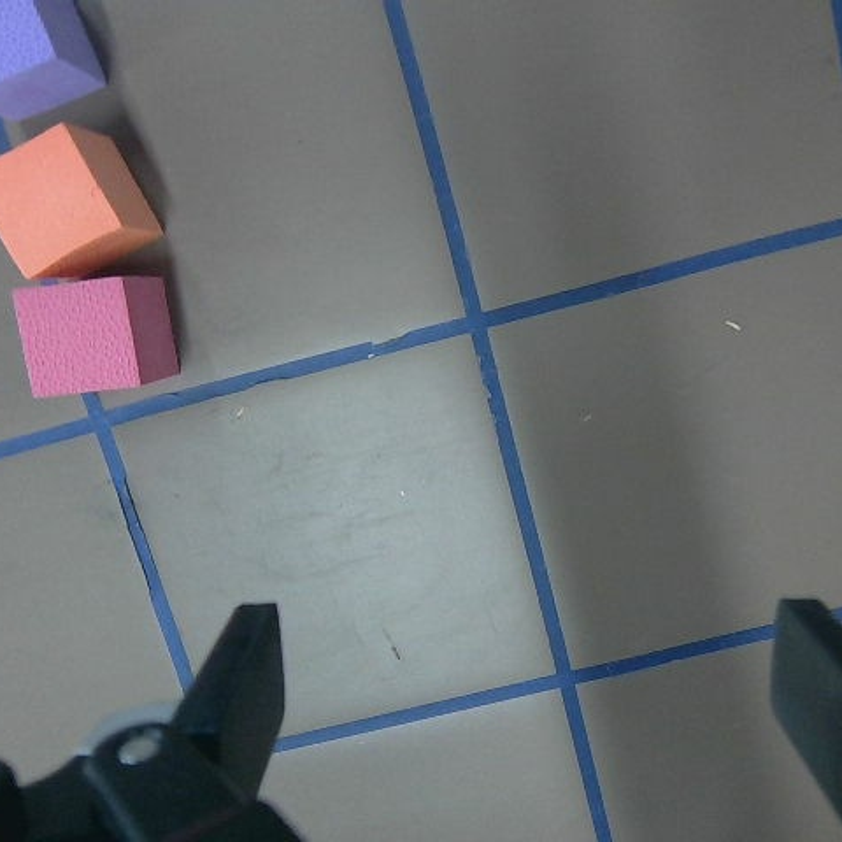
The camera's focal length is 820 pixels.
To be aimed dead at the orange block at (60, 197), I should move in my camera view up.
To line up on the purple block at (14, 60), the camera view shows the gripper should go up.
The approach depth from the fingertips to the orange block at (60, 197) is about 28.8 cm.
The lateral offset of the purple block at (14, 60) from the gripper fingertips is 24.5 cm to the left.
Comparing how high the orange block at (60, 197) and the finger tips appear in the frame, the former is higher.
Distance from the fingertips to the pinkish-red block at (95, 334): 36.0 cm.
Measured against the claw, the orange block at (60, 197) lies left.
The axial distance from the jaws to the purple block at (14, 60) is 28.5 cm.
